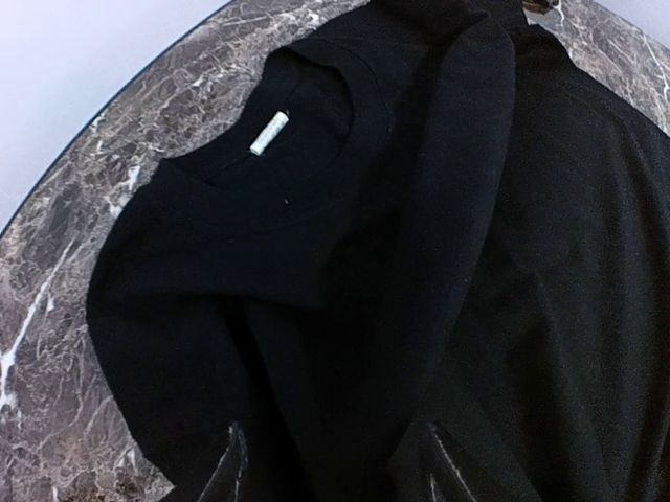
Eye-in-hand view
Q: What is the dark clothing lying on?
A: A marble-patterned surface.
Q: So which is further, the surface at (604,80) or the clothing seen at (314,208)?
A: The surface at (604,80).
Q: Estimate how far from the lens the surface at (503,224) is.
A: 19.2 centimetres.
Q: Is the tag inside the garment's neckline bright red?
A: No, it's white.
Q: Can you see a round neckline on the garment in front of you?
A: Yes, there is a round neckline on the garment.
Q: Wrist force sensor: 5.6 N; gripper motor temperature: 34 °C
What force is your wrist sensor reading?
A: 5.6 N
